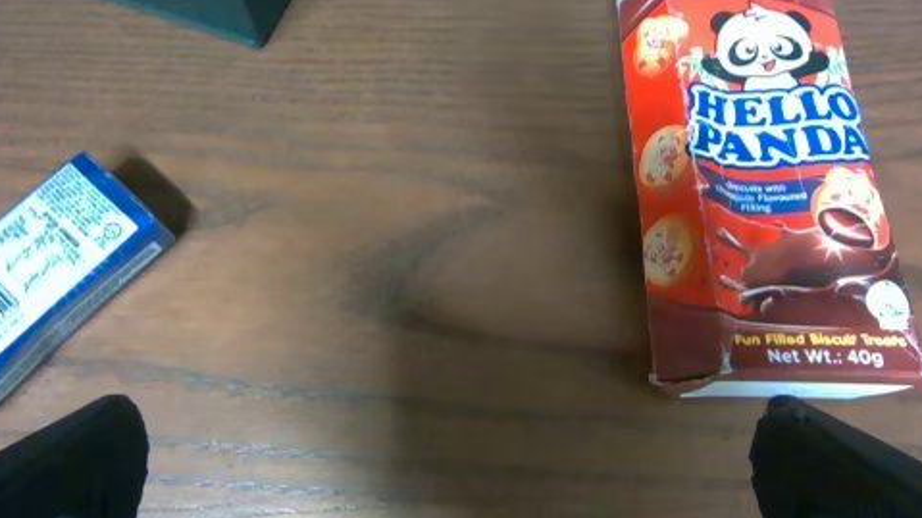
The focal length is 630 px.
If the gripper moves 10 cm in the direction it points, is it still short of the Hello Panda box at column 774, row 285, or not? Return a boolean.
False
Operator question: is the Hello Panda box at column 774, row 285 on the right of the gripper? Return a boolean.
True
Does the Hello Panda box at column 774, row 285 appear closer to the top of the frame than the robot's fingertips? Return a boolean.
True
